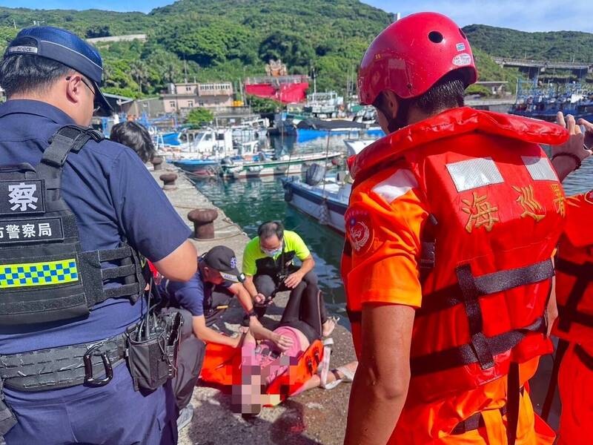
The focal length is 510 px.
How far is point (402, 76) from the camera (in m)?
1.121
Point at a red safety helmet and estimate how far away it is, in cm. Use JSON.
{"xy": [414, 57], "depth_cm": 111.1}
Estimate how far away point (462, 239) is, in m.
1.014
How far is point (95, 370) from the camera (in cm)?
124.4
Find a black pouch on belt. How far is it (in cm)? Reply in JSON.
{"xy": [153, 351], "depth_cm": 132.0}
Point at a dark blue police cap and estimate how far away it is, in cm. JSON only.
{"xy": [62, 53], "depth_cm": 126.6}
